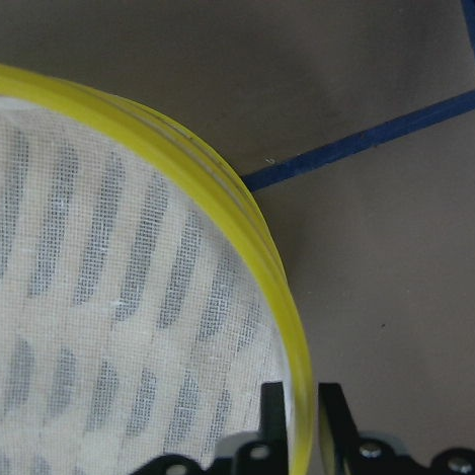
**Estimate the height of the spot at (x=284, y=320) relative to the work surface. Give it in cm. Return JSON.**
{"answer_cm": 12.9}

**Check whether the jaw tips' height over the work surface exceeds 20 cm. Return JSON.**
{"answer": false}

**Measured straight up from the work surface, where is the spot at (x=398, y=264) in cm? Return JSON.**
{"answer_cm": 0.0}

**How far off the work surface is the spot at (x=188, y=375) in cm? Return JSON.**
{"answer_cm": 9.5}

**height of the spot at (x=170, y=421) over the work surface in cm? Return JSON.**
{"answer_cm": 9.5}

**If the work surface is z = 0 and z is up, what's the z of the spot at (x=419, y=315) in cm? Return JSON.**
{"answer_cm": 0.0}

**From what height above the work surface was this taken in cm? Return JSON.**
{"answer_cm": 25.2}

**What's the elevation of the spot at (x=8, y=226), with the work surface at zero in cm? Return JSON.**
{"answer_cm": 9.3}

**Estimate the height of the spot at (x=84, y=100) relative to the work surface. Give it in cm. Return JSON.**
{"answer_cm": 12.7}

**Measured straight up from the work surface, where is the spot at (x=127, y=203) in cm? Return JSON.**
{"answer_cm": 9.5}

